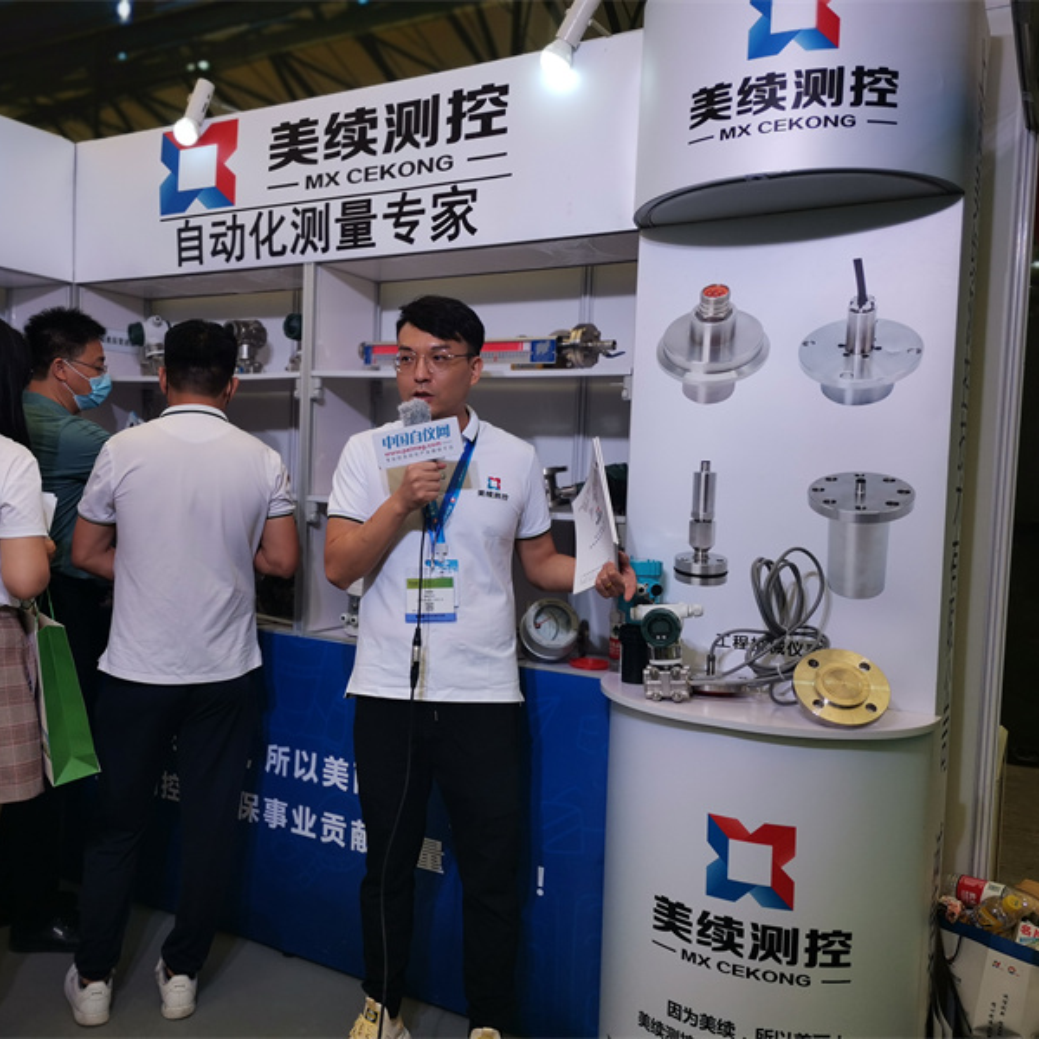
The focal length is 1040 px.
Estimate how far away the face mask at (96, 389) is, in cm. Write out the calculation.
Opposite edges: (109, 374), (80, 410)
Actual size ≈ 13.2 cm
Size in pixels = √((109 - 80)² + (410 - 374)²) = 46 px
Depth = focal length × actual size / size in pixels = 1040 × 13.2 / 46 = 298.4 cm
